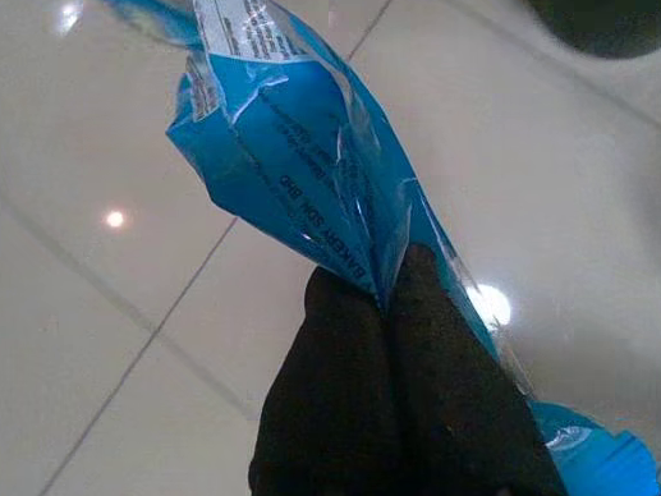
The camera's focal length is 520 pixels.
Note to self: check how much farther the surface at 657,210 is from the camera than the surface at 257,69. -> The offset in depth of the surface at 657,210 relative to the surface at 257,69 is 18.5 inches.
Report the depth value at the surface at 206,404. -> The z-distance from the camera to the surface at 206,404 is 25.9 inches.
How far is the surface at 445,304 from the surface at 247,72? -> The direct distance between the surface at 445,304 and the surface at 247,72 works out to 2.2 inches.
Pick the farther one: the surface at 352,207 or the surface at 645,377. -> Comparing the surface at 352,207 with the surface at 645,377, the object at greater depth is the surface at 645,377.
I need to know: is the surface at 247,72 over 7.8 inches from the camera? -> no
